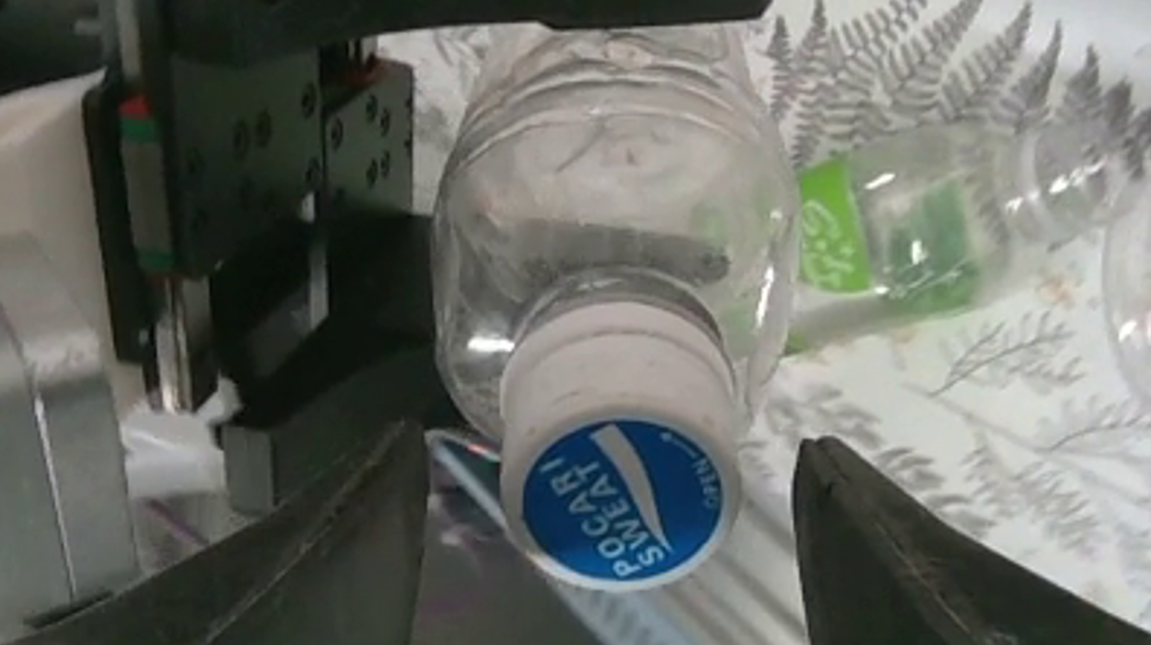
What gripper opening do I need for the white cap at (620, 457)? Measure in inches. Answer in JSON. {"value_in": 1.1}
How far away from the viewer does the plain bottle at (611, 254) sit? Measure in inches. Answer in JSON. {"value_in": 6.5}
